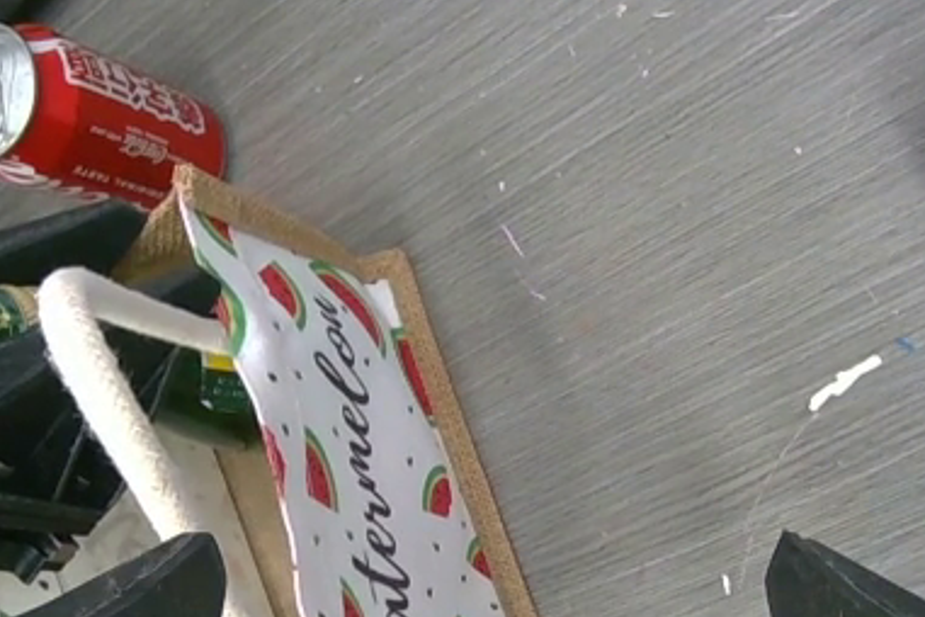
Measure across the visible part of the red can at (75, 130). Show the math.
Real span ≈ 6.0 cm
Opposite edges: (49, 185), (111, 58)
Span in pixels = sqrt((111 - 49)^2 + (185 - 58)^2) = 141 px
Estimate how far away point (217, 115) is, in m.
0.47
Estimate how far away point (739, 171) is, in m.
0.38
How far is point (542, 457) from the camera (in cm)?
41.1
